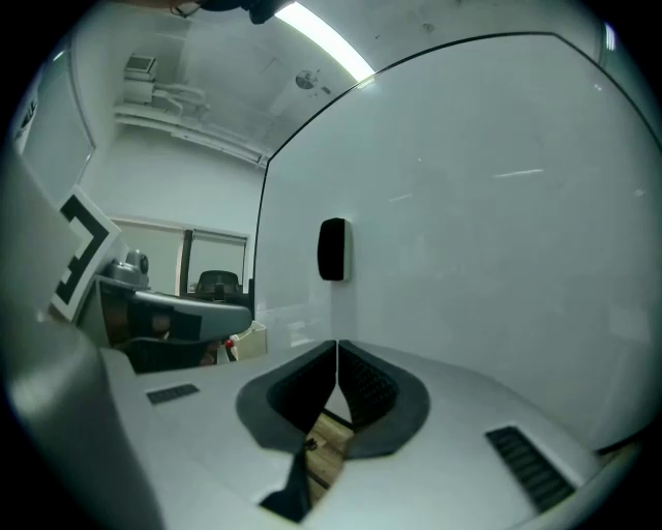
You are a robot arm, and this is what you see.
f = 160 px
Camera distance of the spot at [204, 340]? I'd say 83 millimetres.
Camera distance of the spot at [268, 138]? I'd say 1948 millimetres.
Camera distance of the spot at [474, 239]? I'd say 152 millimetres.
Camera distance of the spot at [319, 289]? I'd say 322 millimetres.
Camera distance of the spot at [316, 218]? I'd say 351 millimetres.
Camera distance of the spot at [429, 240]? I'd say 191 millimetres.
